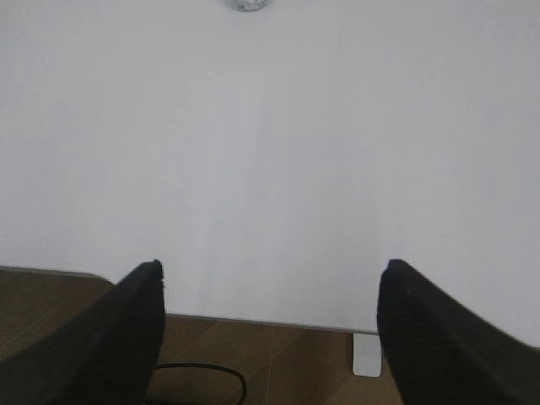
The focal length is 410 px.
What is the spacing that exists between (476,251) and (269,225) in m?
0.167

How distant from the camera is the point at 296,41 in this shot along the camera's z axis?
0.438 meters

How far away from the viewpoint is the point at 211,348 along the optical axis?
3.624 ft

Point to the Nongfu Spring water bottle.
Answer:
[248, 4]

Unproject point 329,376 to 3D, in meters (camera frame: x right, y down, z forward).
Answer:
(0.148, 0.488, 1.075)

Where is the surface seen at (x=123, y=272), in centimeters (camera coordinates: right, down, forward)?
(-11.9, 6.8, 33.2)

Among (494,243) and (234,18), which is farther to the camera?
(234,18)

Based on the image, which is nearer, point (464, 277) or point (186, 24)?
point (464, 277)

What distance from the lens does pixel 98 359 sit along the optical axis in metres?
0.076

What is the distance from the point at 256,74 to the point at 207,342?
0.884 meters

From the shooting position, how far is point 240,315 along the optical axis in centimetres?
31.7

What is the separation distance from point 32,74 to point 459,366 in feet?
1.519

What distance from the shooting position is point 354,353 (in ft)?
3.593

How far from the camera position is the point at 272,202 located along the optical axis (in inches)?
14.05

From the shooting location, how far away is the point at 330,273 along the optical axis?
0.329 meters

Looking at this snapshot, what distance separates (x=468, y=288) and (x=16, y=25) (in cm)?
51.0

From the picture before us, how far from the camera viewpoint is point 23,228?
13.77 inches

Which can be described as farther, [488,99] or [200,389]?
[200,389]
